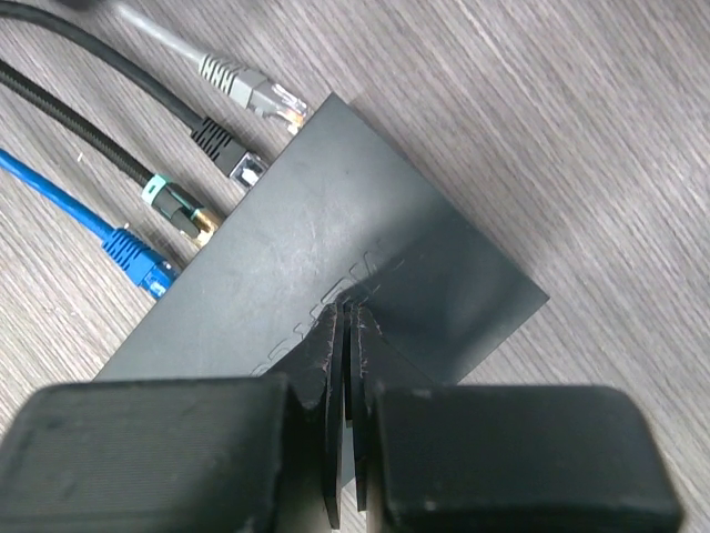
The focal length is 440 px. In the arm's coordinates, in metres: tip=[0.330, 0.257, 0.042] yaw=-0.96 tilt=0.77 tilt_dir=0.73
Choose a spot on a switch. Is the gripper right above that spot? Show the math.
Switch: pixel (333, 233)
Spot straight below the gripper: (348, 318)
Error right in the image: about -0.006 m
Error up in the image: about 0.028 m
Image right, in the arm's axes = (cos(yaw), sin(yaw)) = (cos(-0.96), sin(-0.96)) = (0.574, -0.819)
Image up, in the arm's axes = (-sin(yaw), cos(yaw)) = (0.819, 0.574)
Move = error right * image right + error up * image up = -0.006 * (0.574, -0.819) + 0.028 * (0.819, 0.574) = (0.019, 0.021) m
New position = tip + move = (0.330, 0.257) + (0.019, 0.021) = (0.349, 0.278) m
Distance to move = sqrt(0.019^2 + 0.021^2) = 0.028 m
Lined up (within 0.02 m)? 0.028 >= 0.02, so no
